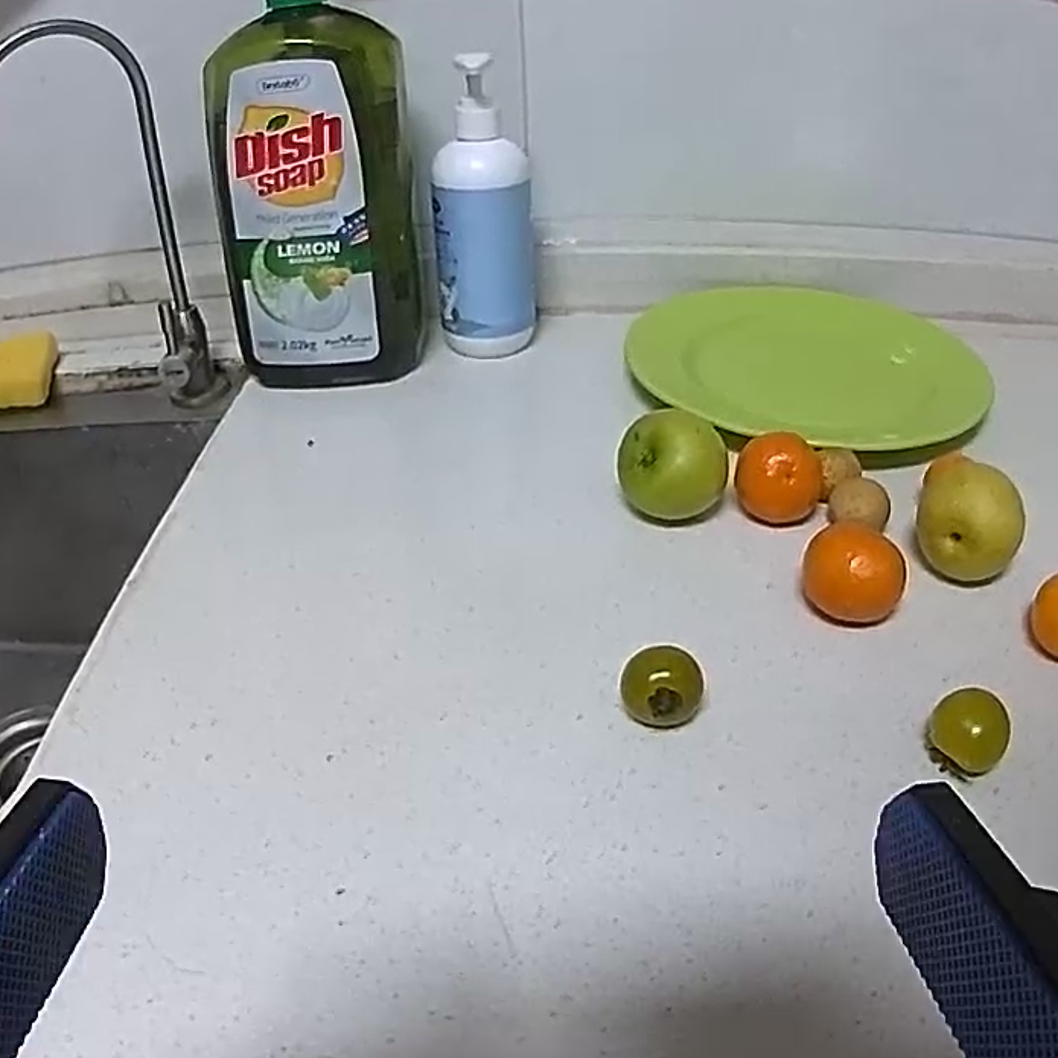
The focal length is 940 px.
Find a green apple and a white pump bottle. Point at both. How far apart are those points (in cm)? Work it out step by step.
Green apple: at (673, 465), depth ≈ 39.7 cm
White pump bottle: at (483, 236), depth ≈ 53.3 cm
Offset in the image plane ≈ 16.5 cm
Depth offset = 53.3 - 39.7 = 13.6 cm
Total distance = sqrt(offset in the image plane^2 + depth offset^2) = sqrt(16.5^2 + 13.6^2) = 21.4 cm
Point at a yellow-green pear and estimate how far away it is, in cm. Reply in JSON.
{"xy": [970, 518], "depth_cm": 35.1}
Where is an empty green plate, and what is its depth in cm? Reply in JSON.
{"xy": [810, 370], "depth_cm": 53.5}
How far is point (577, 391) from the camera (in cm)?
53.4
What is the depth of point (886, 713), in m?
0.313
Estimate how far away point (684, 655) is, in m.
0.315
